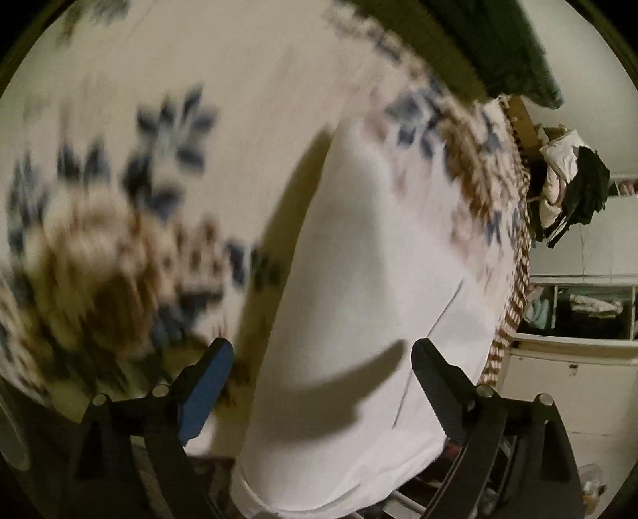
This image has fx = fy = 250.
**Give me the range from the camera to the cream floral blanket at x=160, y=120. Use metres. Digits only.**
0.094

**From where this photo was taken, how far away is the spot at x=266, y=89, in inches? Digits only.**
4.7

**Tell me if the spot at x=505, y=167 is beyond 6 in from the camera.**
Yes.

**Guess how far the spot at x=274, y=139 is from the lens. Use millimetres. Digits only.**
130

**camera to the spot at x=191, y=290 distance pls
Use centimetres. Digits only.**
12.2

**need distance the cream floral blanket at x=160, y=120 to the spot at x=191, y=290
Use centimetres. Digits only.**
10.0

